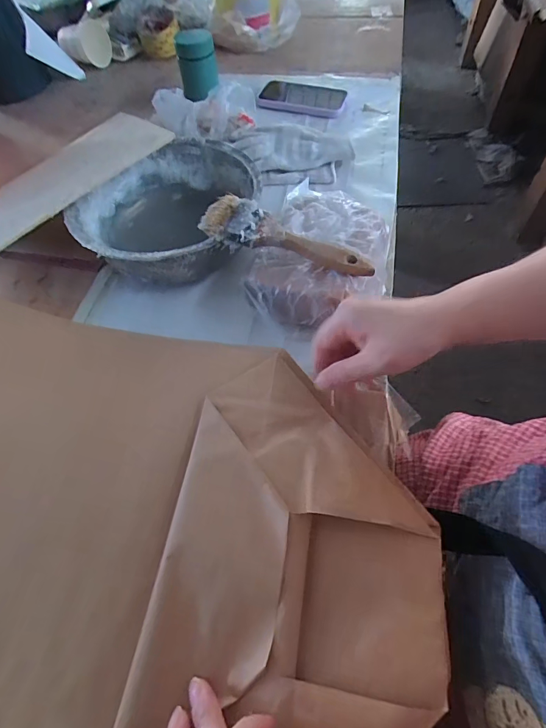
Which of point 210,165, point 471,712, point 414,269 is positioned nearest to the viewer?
point 471,712

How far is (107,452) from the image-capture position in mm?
331

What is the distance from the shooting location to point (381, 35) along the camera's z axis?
2.677ft

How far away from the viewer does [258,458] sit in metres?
0.289

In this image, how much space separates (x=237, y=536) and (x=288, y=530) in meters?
0.035

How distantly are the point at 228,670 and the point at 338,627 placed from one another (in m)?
0.071

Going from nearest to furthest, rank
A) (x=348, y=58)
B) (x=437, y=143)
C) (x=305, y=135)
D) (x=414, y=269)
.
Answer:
(x=305, y=135) < (x=348, y=58) < (x=414, y=269) < (x=437, y=143)

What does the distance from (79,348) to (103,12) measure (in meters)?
0.897

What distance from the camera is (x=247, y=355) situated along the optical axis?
34.9 cm

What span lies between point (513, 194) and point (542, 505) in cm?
165.9

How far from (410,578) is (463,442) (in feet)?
0.680

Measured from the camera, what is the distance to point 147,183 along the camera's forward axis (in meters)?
0.515

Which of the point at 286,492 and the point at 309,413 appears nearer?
the point at 286,492

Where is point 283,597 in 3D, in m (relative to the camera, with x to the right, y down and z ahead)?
(0.007, 0.147, 0.243)

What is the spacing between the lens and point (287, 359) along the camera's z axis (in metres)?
0.352

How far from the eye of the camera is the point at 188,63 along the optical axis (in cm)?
65.9

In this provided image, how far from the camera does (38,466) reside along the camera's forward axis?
33.4cm

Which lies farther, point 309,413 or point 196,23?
point 196,23

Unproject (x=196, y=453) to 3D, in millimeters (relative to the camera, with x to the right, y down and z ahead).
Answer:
(-58, 68, 293)

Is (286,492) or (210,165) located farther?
(210,165)

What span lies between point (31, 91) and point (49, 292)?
544mm

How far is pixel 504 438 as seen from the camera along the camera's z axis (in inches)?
15.13

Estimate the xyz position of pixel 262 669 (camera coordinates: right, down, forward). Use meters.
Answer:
(-0.006, 0.178, 0.224)
